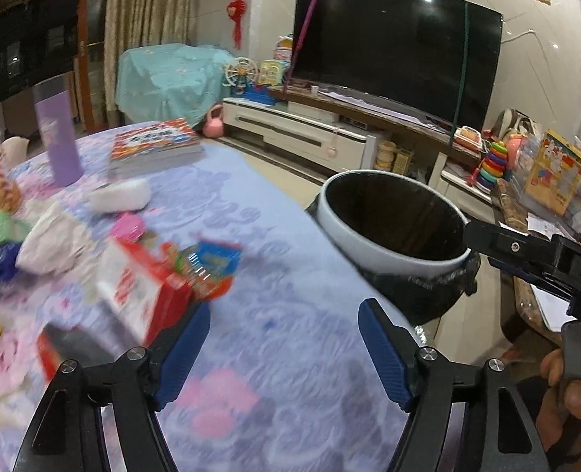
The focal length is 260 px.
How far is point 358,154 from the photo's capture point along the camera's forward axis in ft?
4.18

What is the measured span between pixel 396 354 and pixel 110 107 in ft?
9.26

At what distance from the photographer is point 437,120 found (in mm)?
1051

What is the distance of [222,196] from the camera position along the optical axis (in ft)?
1.05

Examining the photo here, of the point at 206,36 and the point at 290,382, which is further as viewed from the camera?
the point at 206,36

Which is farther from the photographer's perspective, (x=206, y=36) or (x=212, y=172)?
(x=206, y=36)

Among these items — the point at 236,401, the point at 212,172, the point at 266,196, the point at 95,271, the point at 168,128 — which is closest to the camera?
the point at 236,401

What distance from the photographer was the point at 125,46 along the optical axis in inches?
61.79

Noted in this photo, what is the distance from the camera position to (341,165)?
4.474 feet

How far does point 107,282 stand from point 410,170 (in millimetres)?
1454

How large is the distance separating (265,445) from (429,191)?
37.7 cm

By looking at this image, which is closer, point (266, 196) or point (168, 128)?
point (266, 196)

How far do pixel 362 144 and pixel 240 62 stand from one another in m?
1.21

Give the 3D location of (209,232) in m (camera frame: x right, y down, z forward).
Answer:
(-0.085, -0.004, 0.261)

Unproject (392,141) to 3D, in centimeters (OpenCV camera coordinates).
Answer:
(57.2, -52.1, 128.7)

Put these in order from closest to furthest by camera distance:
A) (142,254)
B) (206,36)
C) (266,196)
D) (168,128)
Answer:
(142,254), (266,196), (168,128), (206,36)

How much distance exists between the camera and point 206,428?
124mm

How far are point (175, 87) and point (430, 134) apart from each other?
1.65 m

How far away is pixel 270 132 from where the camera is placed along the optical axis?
1.58m

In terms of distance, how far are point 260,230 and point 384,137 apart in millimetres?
1217

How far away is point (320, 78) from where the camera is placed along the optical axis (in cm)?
135.5

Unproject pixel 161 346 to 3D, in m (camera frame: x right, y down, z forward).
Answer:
(-0.044, 0.038, 0.074)

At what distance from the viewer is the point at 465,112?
932 mm
